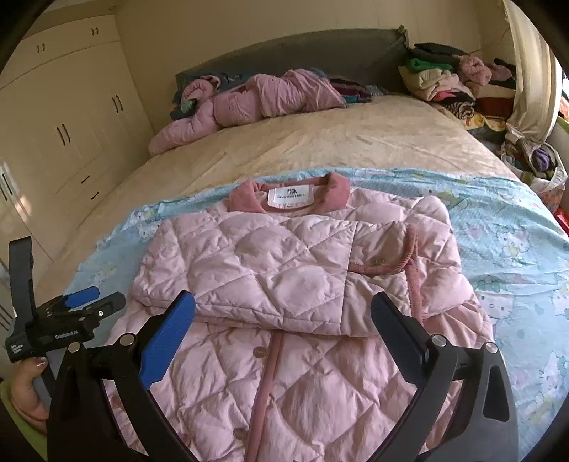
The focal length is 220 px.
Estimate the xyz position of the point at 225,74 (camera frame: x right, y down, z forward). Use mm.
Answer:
(-468, -1304, 1393)

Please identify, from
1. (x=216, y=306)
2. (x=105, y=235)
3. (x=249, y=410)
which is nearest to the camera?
(x=249, y=410)

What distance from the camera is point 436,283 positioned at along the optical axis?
20.2 cm

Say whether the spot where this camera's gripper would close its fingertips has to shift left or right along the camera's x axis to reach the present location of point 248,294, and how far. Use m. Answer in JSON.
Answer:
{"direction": "left", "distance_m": 0.036}

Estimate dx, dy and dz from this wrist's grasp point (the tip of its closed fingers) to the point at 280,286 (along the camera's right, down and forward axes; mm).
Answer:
(-4, 18, 87)

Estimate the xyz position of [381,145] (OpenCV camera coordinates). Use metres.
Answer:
(0.308, -0.273, 0.592)

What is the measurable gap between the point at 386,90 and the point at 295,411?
1.863m

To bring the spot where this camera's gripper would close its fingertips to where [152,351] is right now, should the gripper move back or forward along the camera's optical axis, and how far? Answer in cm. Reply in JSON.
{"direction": "back", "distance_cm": 6.7}

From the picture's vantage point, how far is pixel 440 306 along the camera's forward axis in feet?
0.593

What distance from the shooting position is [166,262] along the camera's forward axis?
0.295m

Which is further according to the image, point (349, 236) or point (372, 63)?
point (372, 63)

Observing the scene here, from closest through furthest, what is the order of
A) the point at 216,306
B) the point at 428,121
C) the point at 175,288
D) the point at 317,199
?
the point at 216,306
the point at 175,288
the point at 317,199
the point at 428,121

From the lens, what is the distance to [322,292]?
205 millimetres

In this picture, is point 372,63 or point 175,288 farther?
point 372,63

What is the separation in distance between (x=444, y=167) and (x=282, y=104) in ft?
3.090

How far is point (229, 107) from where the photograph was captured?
1151 millimetres

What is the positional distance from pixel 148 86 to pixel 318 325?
9.607 ft

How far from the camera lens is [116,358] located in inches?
1.96

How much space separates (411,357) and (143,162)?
113.40 inches

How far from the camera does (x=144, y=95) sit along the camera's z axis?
73.48 inches

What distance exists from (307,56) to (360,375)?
195.5cm

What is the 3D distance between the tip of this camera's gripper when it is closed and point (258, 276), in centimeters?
10.7

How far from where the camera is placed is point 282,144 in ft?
2.396

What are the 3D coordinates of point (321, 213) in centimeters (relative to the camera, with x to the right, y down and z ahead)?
(6.4, -3.4, 35.6)

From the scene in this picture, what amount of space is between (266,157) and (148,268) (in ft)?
1.654

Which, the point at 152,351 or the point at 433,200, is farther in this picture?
the point at 433,200

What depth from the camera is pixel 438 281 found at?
7.89 inches
